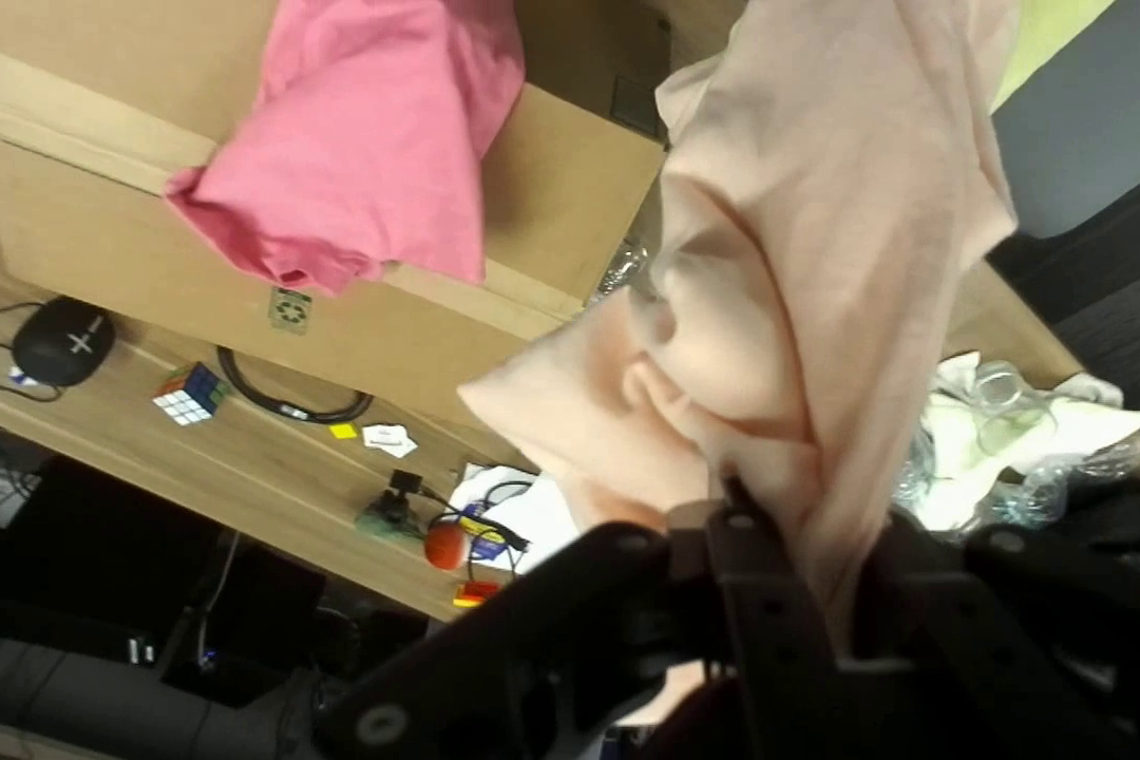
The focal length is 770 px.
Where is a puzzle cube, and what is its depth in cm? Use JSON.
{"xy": [191, 394], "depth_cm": 107.4}
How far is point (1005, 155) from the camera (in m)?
0.998
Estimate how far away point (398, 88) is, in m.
0.480
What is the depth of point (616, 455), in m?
0.165
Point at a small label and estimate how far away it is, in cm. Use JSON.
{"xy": [290, 309], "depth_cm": 67.7}
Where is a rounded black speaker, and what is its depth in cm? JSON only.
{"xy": [45, 343], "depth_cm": 97.2}
